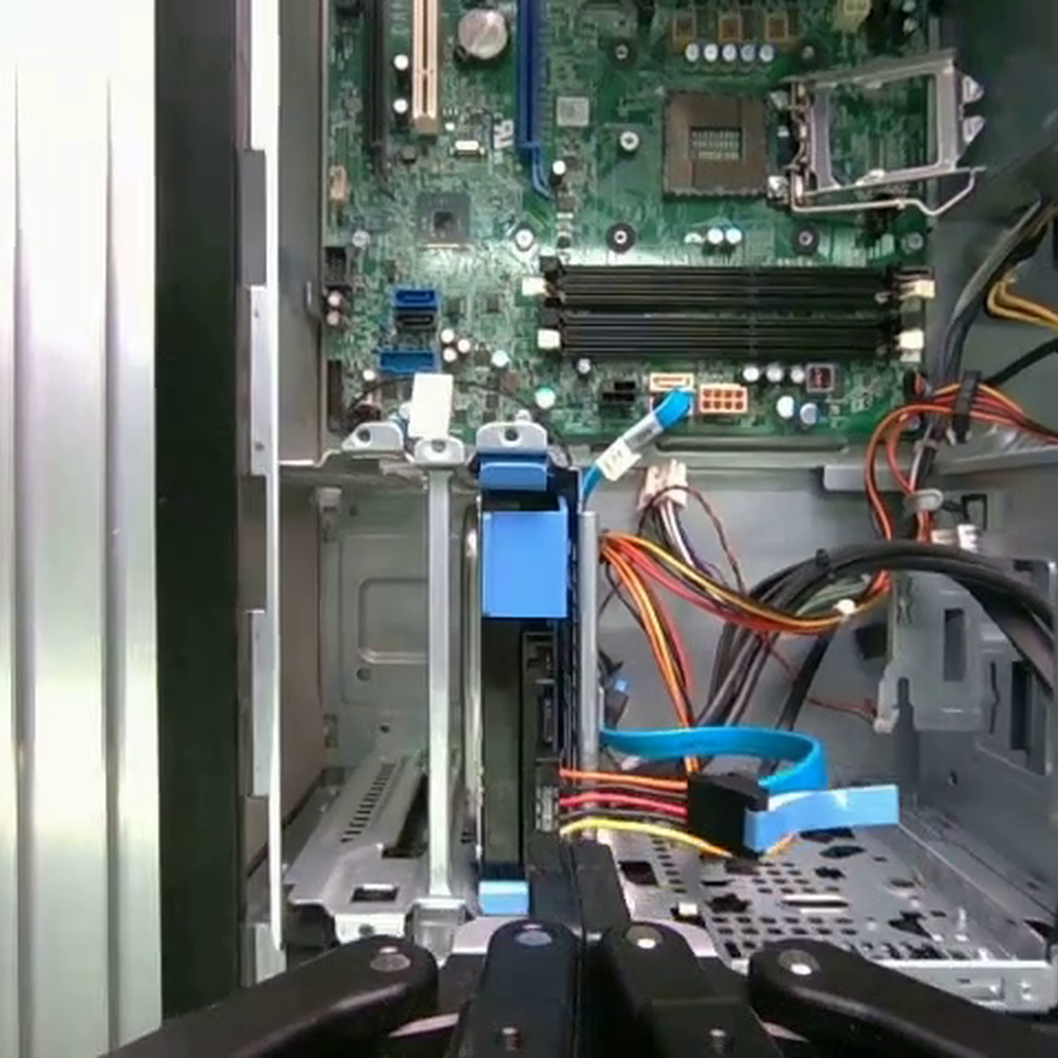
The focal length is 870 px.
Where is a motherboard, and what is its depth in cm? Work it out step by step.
Pixel: (563, 225)
Edges: (325, 221), (924, 221)
Apparent size = 924 − 325 = 599 px
Physical size ≈ 24.5 cm
Distance from the camera = focal length × physical size ÷ apparent size = 870 × 24.5 ÷ 599 = 35.6 cm
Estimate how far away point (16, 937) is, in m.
0.381
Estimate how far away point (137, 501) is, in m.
0.377
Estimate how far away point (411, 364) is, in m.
0.353
